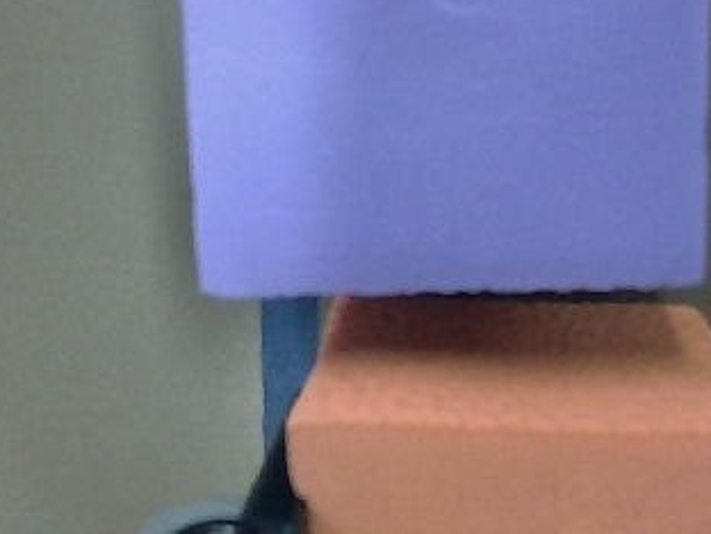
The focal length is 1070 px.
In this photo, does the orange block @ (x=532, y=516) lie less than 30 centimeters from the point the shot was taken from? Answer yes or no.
Yes

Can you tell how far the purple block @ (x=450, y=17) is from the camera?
11.4 centimeters

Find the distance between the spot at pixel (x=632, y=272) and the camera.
11.8 centimeters

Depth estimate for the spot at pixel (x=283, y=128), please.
12.0 centimeters

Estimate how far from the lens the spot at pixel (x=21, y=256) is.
19.3 centimeters

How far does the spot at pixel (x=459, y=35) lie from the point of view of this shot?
11.4 centimeters

